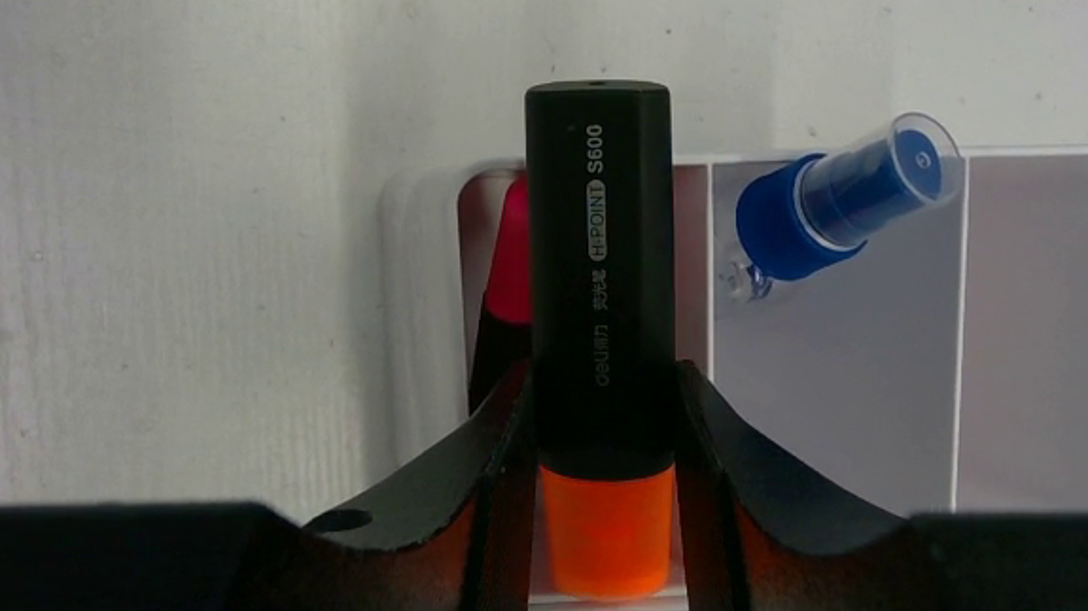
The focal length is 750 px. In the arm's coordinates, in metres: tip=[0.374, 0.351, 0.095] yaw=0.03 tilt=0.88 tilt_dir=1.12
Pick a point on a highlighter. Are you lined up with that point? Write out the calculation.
Highlighter: pixel (596, 135)
Going straight down, the gripper lands at: (608, 360)
Offset right in the picture ≈ -0.013 m
Offset up in the picture ≈ 0.043 m
Picture right, in the arm's axes = (cos(yaw), sin(yaw)) = (cos(0.03), sin(0.03)) = (1.000, 0.030)
Picture up, in the arm's axes = (-sin(yaw), cos(yaw)) = (-0.030, 1.000)
Move = offset right × picture right + offset up × picture up = -0.013 × (1.000, 0.030) + 0.043 × (-0.030, 1.000) = (-0.014, 0.043) m
New position = tip + move = (0.374, 0.351) + (-0.014, 0.043) = (0.360, 0.394) m
Distance to move = √((-0.014)² + 0.043²) = 0.045 m
Lined up (within 0.02 m)? 0.045 ≥ 0.02, so no
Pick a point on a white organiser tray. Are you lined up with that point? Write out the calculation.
White organiser tray: pixel (984, 362)
Going straight down, the gripper lands at: (608, 360)
Offset right in the picture ≈ 0.114 m
Offset up in the picture ≈ -0.012 m
Picture right, in the arm's axes = (cos(yaw), sin(yaw)) = (cos(0.03), sin(0.03)) = (1.000, 0.030)
Picture up, in the arm's axes = (-sin(yaw), cos(yaw)) = (-0.030, 1.000)
Move = offset right × picture right + offset up × picture up = 0.114 × (1.000, 0.030) + (-0.012) × (-0.030, 1.000) = (0.114, -0.009) m
New position = tip + move = (0.374, 0.351) + (0.114, -0.009) = (0.488, 0.342) m
Distance to move = √(0.114² + (-0.009)²) = 0.114 m
Lined up (within 0.02 m)? 0.114 ≥ 0.02, so no
